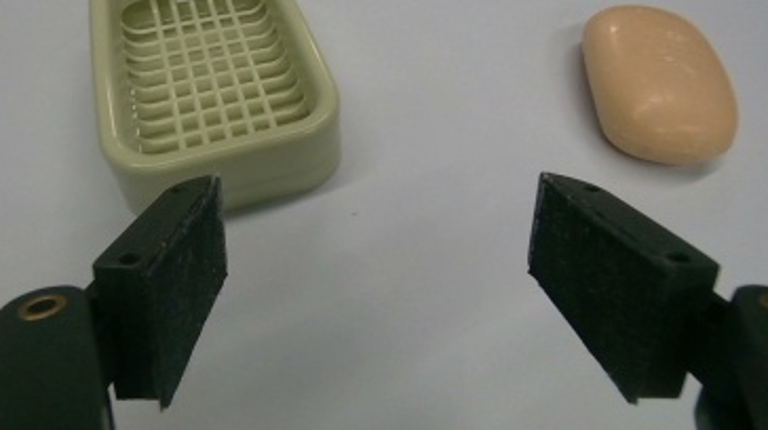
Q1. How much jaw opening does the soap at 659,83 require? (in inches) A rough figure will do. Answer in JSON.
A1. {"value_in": 2}

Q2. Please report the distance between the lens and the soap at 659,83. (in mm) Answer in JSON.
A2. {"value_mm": 187}

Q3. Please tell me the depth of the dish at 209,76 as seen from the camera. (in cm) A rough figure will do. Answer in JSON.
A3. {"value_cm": 19}

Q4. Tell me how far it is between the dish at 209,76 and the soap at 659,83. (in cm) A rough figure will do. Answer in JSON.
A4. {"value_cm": 19}

